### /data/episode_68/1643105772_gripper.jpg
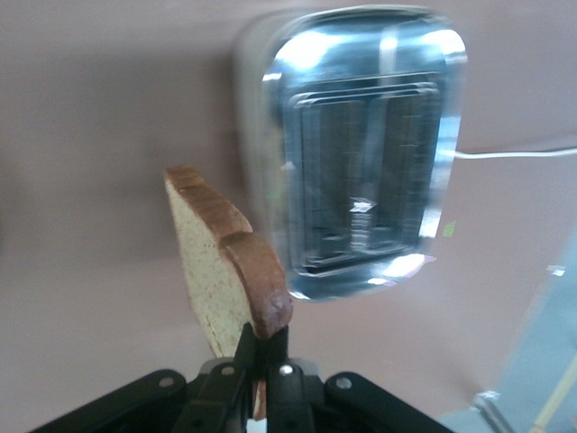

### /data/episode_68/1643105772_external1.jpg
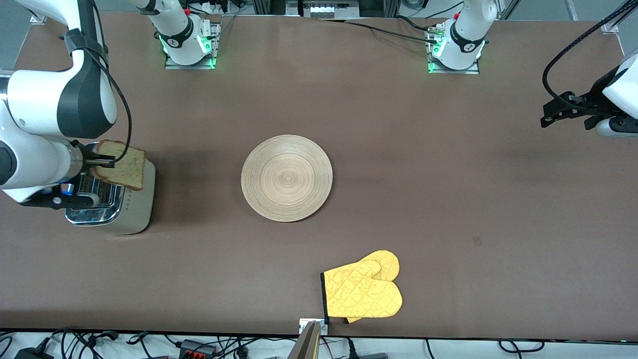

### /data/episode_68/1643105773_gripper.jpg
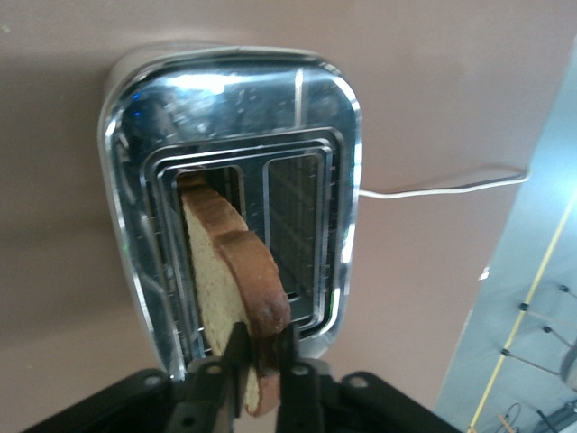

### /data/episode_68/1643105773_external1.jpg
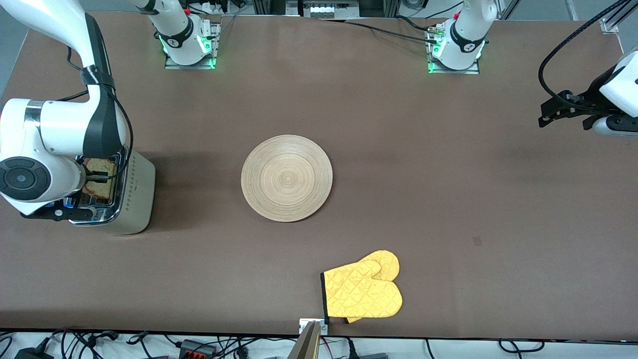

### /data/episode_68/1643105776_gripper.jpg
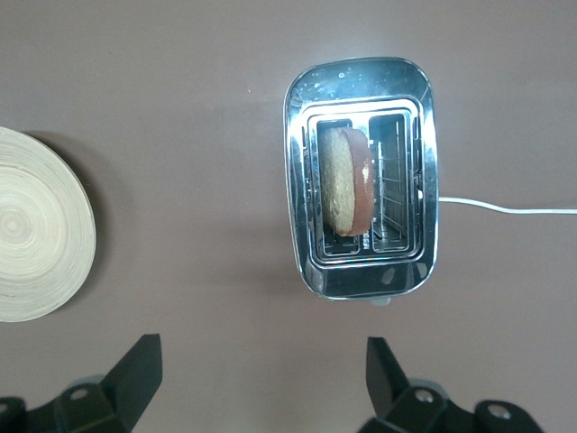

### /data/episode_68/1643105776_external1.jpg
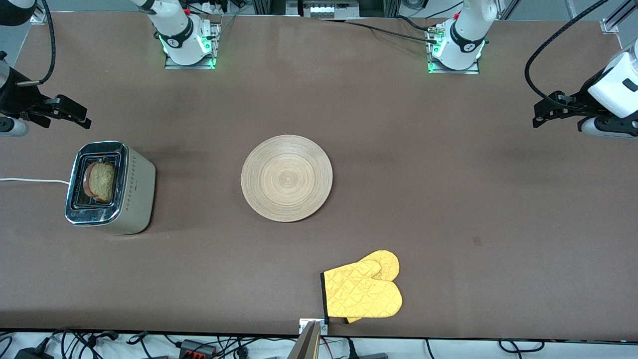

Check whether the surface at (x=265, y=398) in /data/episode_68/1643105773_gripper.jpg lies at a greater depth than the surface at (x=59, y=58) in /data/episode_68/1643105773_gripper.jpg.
Nope.
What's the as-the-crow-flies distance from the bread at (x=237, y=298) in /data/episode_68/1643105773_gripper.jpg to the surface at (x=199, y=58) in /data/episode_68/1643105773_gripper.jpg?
12.0 centimeters.
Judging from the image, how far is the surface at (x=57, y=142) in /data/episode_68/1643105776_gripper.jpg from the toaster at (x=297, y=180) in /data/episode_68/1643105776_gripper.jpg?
42.5 centimeters.
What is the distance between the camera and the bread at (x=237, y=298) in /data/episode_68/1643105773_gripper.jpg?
15.3 centimeters.
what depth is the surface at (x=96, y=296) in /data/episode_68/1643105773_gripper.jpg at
38.6 centimeters.
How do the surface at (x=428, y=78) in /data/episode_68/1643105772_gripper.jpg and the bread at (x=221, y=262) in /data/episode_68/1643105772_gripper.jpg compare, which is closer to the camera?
The bread at (x=221, y=262) in /data/episode_68/1643105772_gripper.jpg.
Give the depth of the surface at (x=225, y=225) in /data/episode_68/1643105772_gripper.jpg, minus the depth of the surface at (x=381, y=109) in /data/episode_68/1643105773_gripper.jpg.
-27.5 centimeters.
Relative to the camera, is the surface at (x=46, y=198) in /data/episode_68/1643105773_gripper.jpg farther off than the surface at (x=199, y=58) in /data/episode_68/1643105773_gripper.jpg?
Yep.
